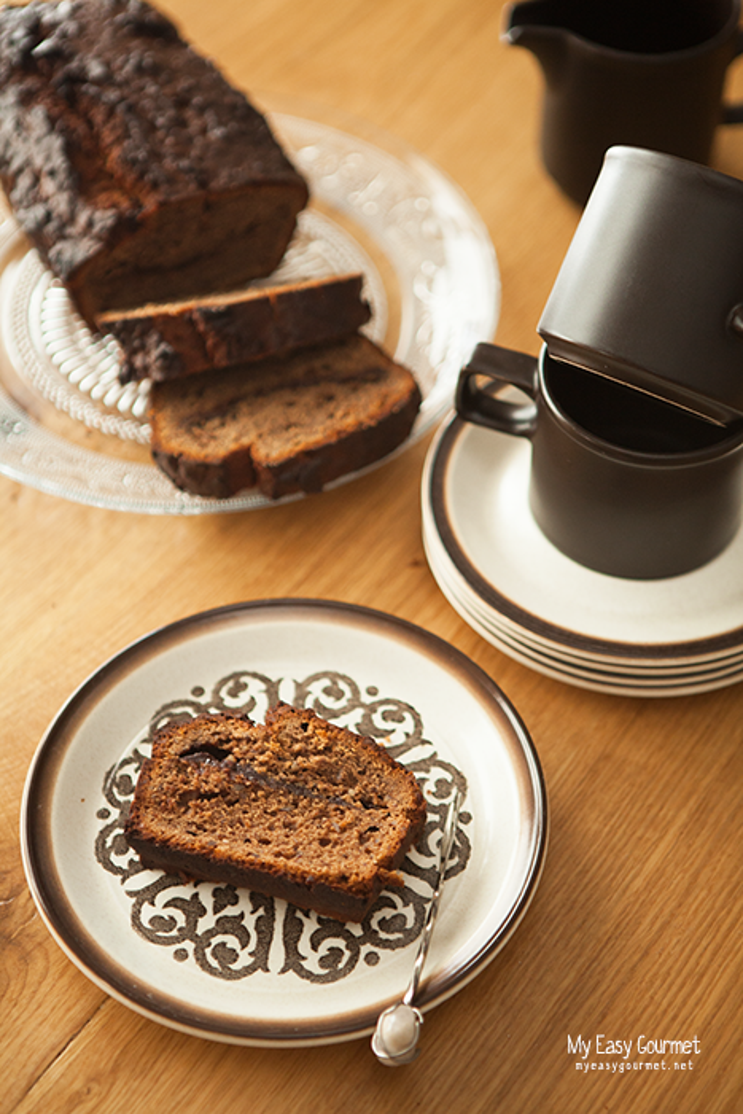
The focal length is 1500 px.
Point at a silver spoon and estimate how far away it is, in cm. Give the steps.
Location: (404, 1014)
Edges: (389, 1065), (459, 791)
Size in the image = sqrt((459 - 389)**2 + (1065 - 791)**2) = 283 px
True size ~ 9.0 cm
Distance from the camera = focal length * true size / size in the image = 1500 * 9.0 / 283 = 47.7 cm
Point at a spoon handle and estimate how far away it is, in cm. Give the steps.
Location: (435, 895)
Edges: (409, 1004), (459, 788)
Size in the image = sqrt((459 - 409)**2 + (1004 - 788)**2) = 222 px
True size ~ 7.8 cm
Distance from the camera = focal length * true size / size in the image = 1500 * 7.8 / 222 = 52.7 cm
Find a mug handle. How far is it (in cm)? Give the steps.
Location: (489, 400)
Edges: (482, 344), (517, 436)
Size in the image = sqrt((517 - 482)**2 + (436 - 344)**2) = 98 px
True size ~ 3.8 cm
Distance from the camera = focal length * true size / size in the image = 1500 * 3.8 / 98 = 58.2 cm
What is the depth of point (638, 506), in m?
0.542
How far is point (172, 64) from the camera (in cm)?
69.7
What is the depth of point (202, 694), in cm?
56.1
